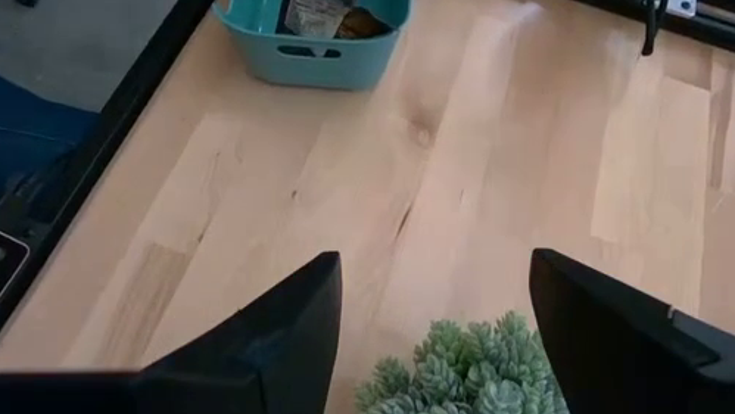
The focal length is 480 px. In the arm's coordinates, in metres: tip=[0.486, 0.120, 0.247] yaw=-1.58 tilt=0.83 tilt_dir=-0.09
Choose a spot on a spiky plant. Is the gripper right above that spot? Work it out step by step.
Spiky plant: at (464, 400)
Where the gripper would land: (379, 368)
Offset right in the image ≈ 0.038 m
Offset up in the image ≈ -0.018 m
Image right, in the arm's axes = (cos(yaw), sin(yaw)) = (cos(-1.58), sin(-1.58)) = (-0.009, -1.000)
Image up, in the arm's axes = (-sin(yaw), cos(yaw)) = (1.000, -0.009)
Move = offset right × image right + offset up × image up = 0.038 × (-0.009, -1.000) + (-0.018) × (1.000, -0.009) = (-0.018, -0.038) m
New position = tip + move = (0.486, 0.120) + (-0.018, -0.038) = (0.468, 0.082) m
Length of the move = √((-0.018)² + (-0.038)²) = 0.042 m
Lined up (within 0.02 m)? 0.042 ≥ 0.02, so no
